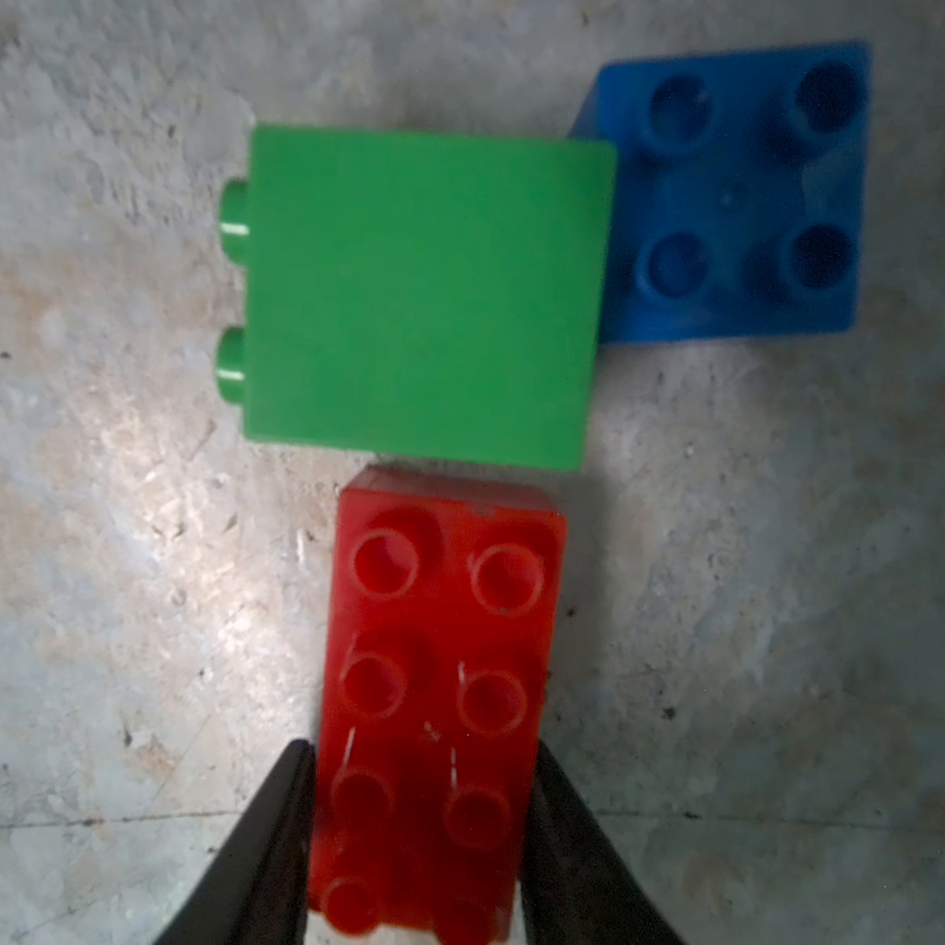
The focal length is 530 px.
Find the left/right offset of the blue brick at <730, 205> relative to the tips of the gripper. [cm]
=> Maybe 3.9cm right.
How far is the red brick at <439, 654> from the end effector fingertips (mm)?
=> 33mm.
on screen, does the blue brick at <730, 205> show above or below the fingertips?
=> In the photo, the blue brick at <730, 205> is above the fingertips.
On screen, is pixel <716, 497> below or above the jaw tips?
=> Pixel <716, 497> appears above the jaw tips in the photo.
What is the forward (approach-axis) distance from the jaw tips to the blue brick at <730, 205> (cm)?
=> The blue brick at <730, 205> is 0.9cm ahead.
